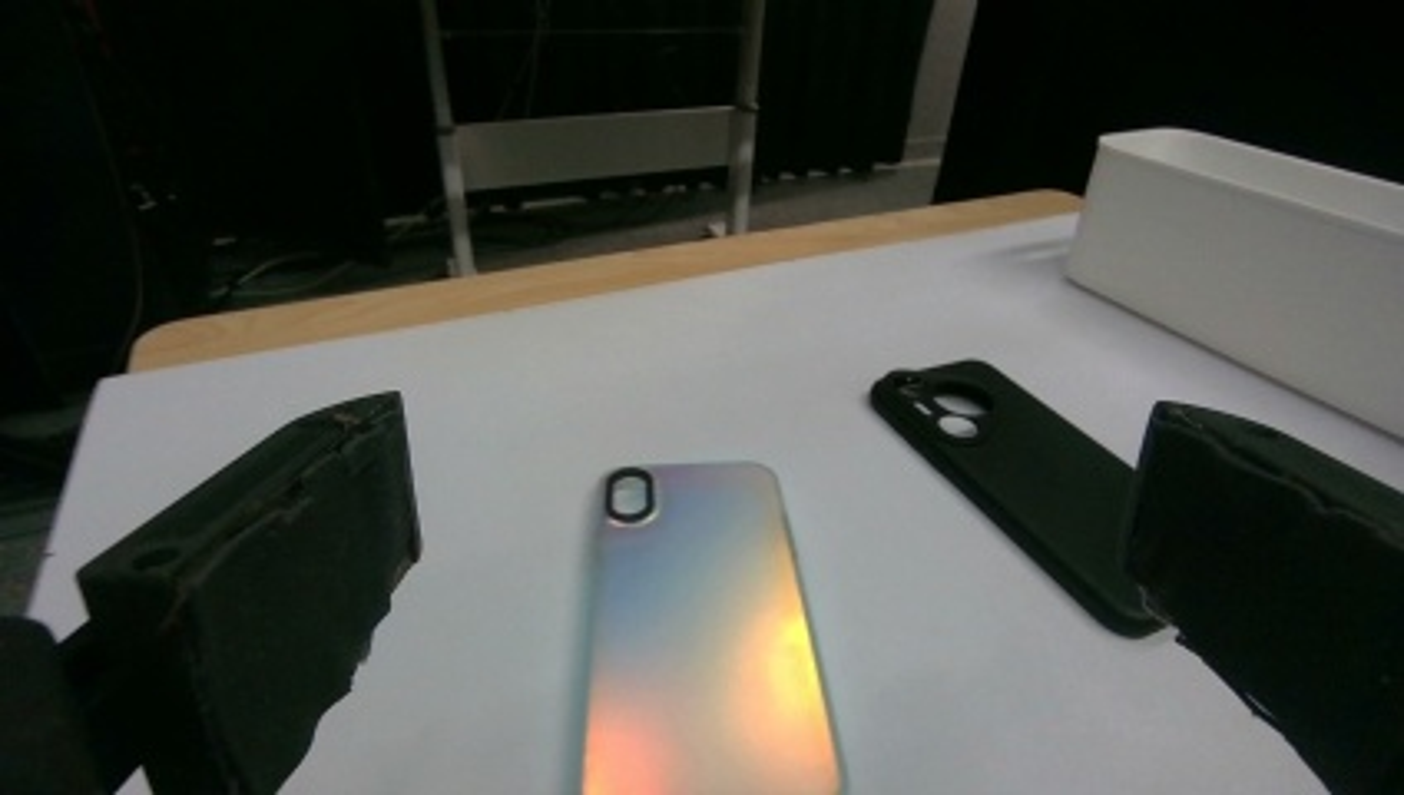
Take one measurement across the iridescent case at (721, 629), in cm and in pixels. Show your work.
True span ≈ 7.3 cm
Edges: (591, 629), (806, 629)
Span in pixels = 806 − 591 = 215 px
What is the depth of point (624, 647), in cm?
23.7
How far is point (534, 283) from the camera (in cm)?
49.0
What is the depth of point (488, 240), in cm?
200.0
